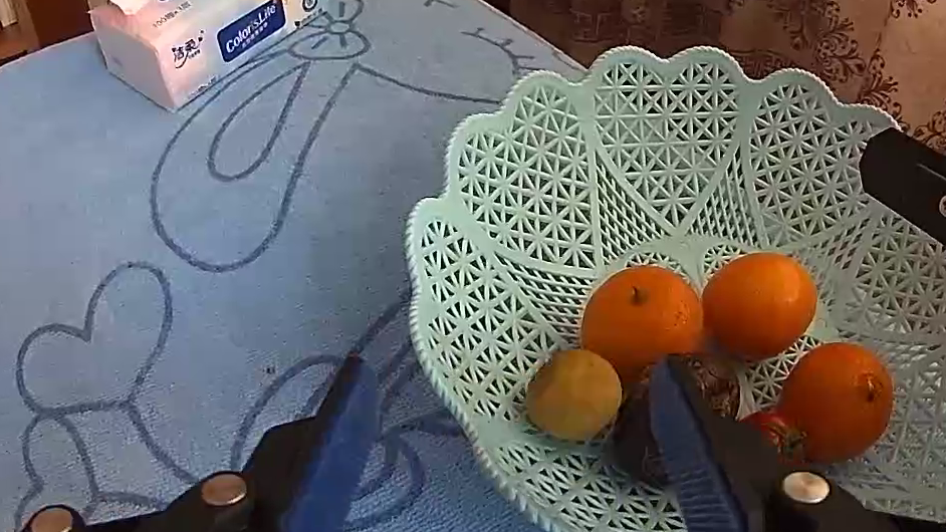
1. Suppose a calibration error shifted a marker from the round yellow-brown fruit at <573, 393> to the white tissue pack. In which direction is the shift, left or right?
left
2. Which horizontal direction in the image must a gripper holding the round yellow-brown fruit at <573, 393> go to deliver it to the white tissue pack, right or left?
left
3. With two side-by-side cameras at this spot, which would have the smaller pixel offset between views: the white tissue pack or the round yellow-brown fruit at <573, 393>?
the white tissue pack
